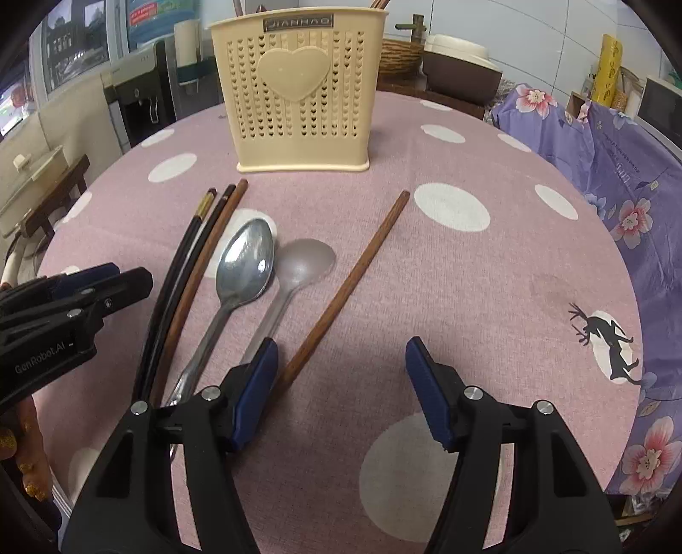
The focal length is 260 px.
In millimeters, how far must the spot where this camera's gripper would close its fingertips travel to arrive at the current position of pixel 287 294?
44

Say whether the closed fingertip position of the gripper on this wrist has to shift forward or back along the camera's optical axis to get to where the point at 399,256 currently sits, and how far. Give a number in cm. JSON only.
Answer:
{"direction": "forward", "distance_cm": 3.8}

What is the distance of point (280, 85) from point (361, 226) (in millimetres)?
134

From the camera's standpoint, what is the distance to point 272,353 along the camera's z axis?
0.109 meters

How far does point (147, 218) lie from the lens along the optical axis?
192mm

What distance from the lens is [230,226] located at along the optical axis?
0.597ft

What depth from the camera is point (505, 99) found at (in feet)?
1.704

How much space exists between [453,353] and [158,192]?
0.301 metres

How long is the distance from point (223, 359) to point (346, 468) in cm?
8.0

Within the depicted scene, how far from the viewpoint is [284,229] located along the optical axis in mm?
180

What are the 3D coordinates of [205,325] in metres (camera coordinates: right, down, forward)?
(-0.076, 0.028, 0.131)

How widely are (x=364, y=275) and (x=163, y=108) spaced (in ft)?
3.036

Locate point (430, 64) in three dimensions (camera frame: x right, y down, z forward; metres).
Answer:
(0.239, -0.569, 0.506)

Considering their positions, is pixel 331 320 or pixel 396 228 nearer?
pixel 331 320

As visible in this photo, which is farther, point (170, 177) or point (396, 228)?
point (170, 177)

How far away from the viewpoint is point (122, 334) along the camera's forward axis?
4.77 inches

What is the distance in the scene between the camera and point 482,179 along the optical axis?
24.6 centimetres

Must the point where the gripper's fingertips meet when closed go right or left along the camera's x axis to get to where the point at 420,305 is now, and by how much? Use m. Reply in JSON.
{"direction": "right", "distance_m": 0.044}

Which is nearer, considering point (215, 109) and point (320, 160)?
point (320, 160)

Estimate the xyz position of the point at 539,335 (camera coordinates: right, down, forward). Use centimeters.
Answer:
(12.7, 3.9, 13.0)

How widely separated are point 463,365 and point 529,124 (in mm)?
730

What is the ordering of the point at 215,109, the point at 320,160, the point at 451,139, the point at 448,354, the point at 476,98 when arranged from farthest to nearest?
the point at 476,98 → the point at 215,109 → the point at 451,139 → the point at 320,160 → the point at 448,354

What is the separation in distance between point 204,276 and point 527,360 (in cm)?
20.6

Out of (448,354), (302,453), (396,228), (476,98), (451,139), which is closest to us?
(302,453)

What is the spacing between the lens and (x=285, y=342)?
12.8 cm

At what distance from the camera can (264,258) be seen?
5.68 inches

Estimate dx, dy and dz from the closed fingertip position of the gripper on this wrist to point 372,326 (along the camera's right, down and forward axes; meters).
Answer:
(0.015, -0.010, 0.006)
